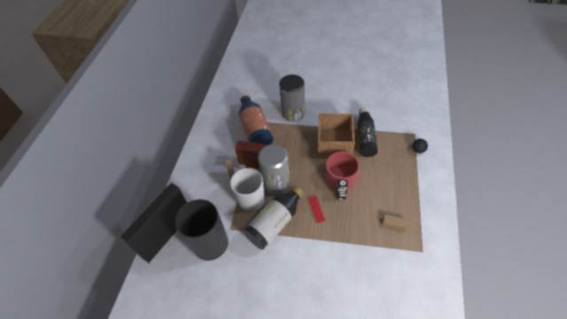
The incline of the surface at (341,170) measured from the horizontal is 1 degree.
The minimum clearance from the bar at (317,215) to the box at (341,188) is 4.4 centimeters.
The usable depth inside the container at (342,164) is 5.0 centimeters.
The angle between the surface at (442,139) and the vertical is 90 degrees.
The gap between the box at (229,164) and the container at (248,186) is 3.1 centimeters.
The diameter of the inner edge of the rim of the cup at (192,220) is 8.2 centimeters.
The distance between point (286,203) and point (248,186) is 13.0 centimeters.
